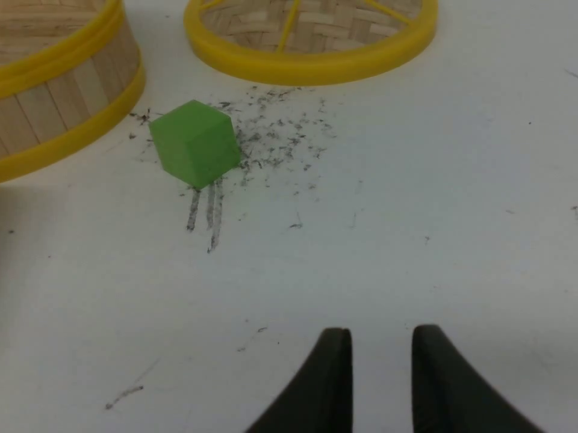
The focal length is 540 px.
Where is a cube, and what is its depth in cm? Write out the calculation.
Location: (192, 133)
Edge pixels: (178, 108), (216, 179)
Span in the image = sqrt((216 - 178)^2 + (179 - 108)^2) = 81 px
True span: about 4.7 cm
Depth = focal length * true span / span in the image = 540 * 4.7 / 81 = 31.3 cm
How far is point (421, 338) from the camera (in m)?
0.107
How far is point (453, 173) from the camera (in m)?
0.328
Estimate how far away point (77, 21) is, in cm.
43.5
